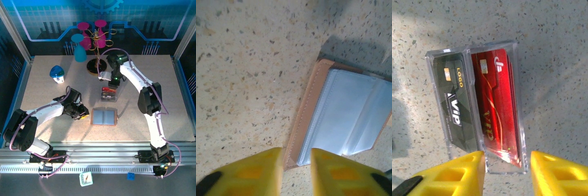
1. The dark VIP card at (453, 107) is how far from the camera, in centimetres?
14.6
2. What is the two-direction offset between the gripper axis and the dark VIP card at (453, 107), in centimetres?
left by 4.9 / up by 0.2
